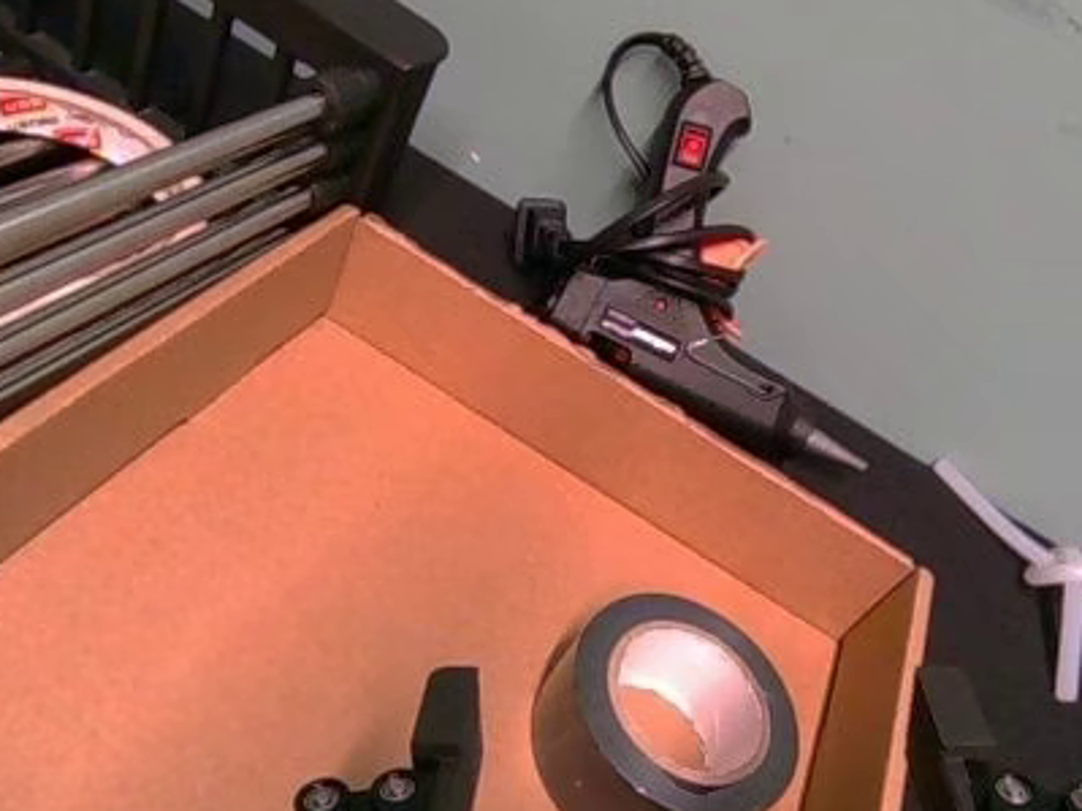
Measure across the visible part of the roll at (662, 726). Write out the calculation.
Real span: about 6.2 cm
Edges: (559, 809), (761, 648)
Span in the image = sqrt((761 - 559)^2 + (809 - 648)^2) = 258 px
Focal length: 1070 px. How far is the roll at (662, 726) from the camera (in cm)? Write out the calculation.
Depth = focal length * real span / span in the image = 1070 * 6.2 / 258 = 25.7 cm
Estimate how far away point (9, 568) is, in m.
0.23
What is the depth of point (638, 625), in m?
0.26
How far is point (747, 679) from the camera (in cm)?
26.2
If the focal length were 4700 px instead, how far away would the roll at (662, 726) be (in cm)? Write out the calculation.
Depth = focal length * real span / span in the image = 4700 * 6.2 / 258 = 112.9 cm
